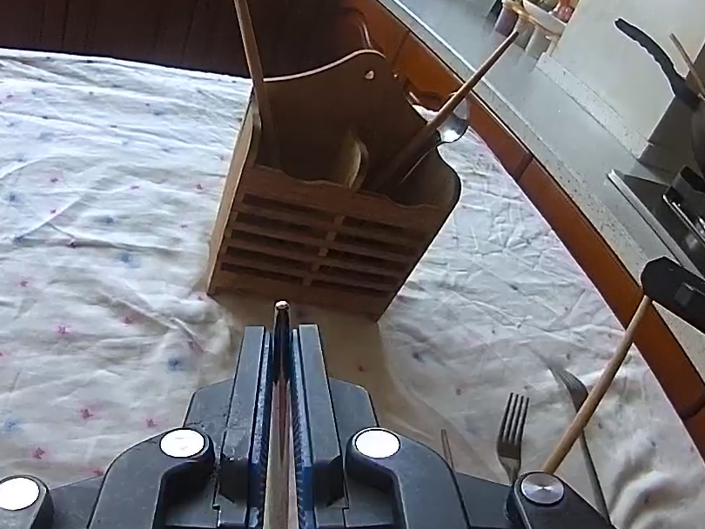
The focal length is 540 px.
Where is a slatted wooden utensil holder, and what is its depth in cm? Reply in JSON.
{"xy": [298, 236], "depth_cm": 36.0}
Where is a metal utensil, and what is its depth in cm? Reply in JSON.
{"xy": [515, 413], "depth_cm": 37.7}
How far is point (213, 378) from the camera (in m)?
0.333
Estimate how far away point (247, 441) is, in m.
0.075
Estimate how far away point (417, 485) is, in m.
0.062
